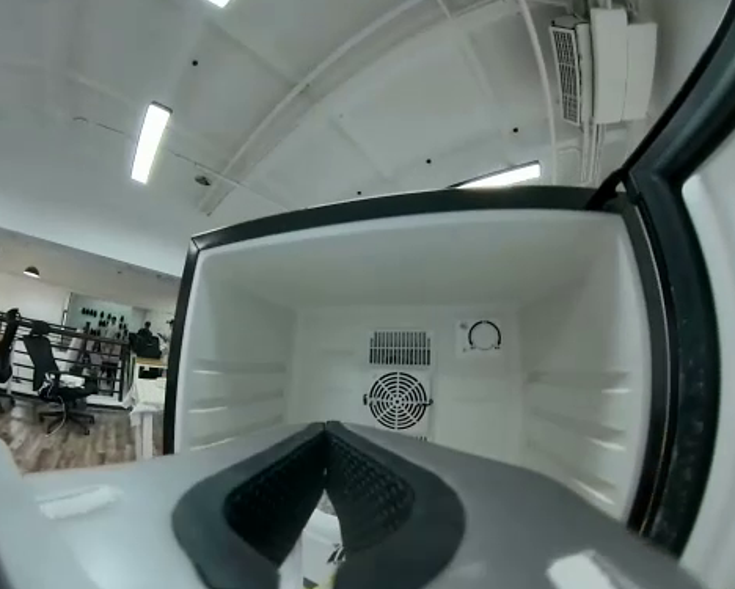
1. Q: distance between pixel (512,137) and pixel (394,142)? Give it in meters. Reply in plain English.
Looks like 1.40 m.
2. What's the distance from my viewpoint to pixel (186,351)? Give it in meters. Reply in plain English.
I'd estimate 0.18 m.
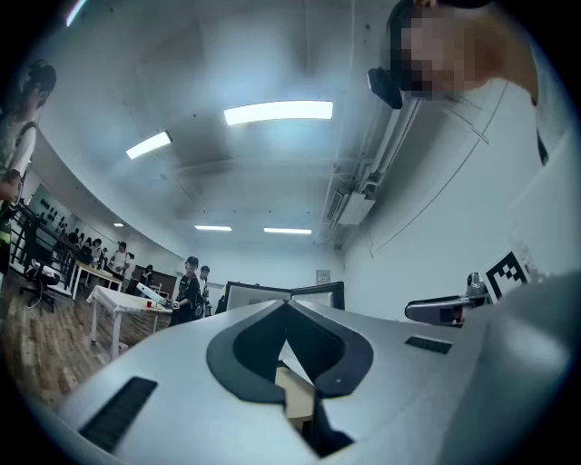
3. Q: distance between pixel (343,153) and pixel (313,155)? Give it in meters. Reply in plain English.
Looks like 0.58 m.
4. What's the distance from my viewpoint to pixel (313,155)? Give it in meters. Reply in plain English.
I'd estimate 2.34 m.
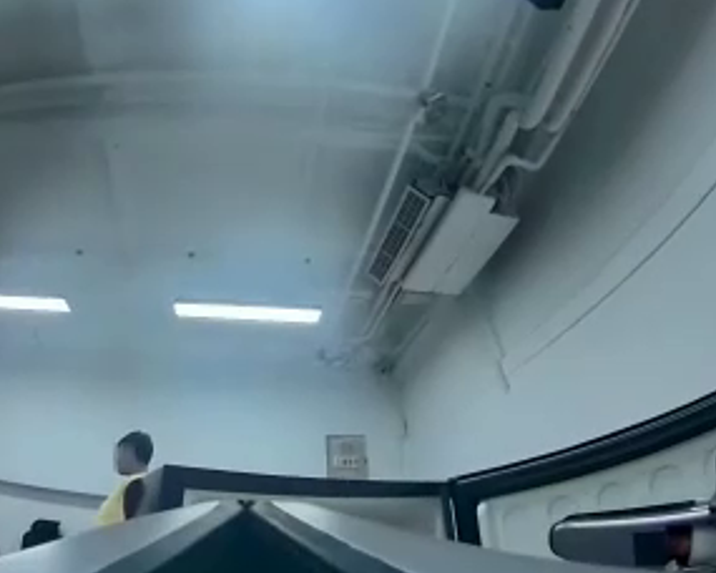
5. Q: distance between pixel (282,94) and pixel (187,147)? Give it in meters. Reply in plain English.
Looks like 0.77 m.
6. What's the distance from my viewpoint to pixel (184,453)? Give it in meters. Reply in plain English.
I'd estimate 3.45 m.
